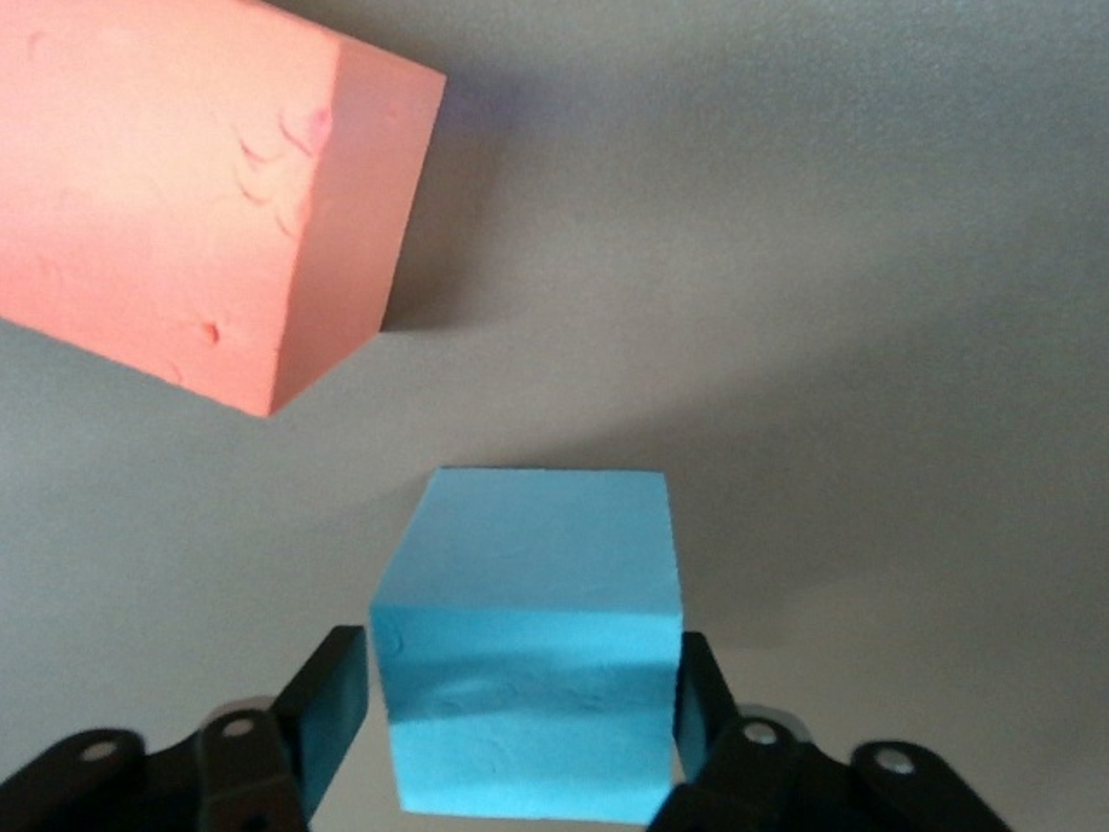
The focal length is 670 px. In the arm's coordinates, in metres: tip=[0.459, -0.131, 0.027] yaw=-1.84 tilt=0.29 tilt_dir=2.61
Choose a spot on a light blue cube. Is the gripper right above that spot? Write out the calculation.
Light blue cube: pixel (529, 650)
Going straight down, the gripper lands at: (517, 677)
Offset right in the image ≈ 0.007 m
Offset up in the image ≈ 0.031 m
Image right, in the arm's axes = (cos(yaw), sin(yaw)) = (cos(-1.84), sin(-1.84)) = (-0.266, -0.964)
Image up, in the arm's axes = (-sin(yaw), cos(yaw)) = (0.964, -0.266)
Move = offset right × image right + offset up × image up = 0.007 × (-0.266, -0.964) + 0.031 × (0.964, -0.266) = (0.028, -0.015) m
New position = tip + move = (0.459, -0.131) + (0.028, -0.015) = (0.487, -0.146) m
Distance to move = √(0.028² + (-0.015)²) = 0.032 m
Lined up (within 0.02 m)? 0.032 ≥ 0.02, so no
